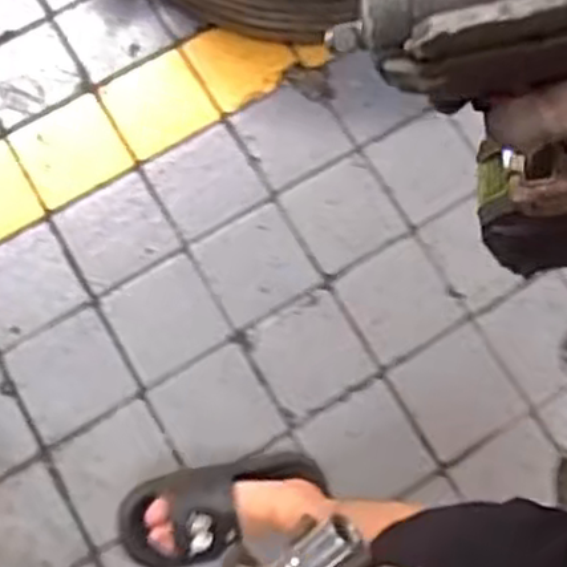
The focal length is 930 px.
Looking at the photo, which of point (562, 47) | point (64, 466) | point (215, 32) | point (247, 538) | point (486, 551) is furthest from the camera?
point (215, 32)

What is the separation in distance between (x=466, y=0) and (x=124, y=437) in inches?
41.76

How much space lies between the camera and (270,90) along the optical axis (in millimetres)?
1495

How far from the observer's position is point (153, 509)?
1.171 metres

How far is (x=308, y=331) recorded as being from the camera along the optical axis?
1363 millimetres

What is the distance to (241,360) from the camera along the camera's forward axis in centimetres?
135.3

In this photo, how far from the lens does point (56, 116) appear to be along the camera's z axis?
1492mm

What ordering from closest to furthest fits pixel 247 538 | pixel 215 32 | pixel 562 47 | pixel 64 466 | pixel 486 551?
pixel 562 47
pixel 486 551
pixel 247 538
pixel 64 466
pixel 215 32

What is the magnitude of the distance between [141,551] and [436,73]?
36.15 inches

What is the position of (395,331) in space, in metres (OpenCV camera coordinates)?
(0.162, 0.068, 1.357)

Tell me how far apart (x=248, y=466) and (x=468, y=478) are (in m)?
0.303

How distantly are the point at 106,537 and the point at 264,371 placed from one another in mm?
306

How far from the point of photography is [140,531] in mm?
1178

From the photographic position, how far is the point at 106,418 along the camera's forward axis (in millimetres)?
1344

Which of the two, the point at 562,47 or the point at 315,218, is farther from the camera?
the point at 315,218

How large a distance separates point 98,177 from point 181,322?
0.284 meters

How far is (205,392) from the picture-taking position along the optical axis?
133.5 centimetres

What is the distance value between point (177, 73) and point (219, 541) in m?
0.737

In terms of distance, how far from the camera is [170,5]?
60.05 inches

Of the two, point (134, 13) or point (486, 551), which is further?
point (134, 13)

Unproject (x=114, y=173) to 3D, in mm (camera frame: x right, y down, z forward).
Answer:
(-267, -176, 1478)

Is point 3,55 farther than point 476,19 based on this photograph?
Yes

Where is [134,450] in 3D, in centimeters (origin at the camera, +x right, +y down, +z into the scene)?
(-20.8, 23.2, 133.8)
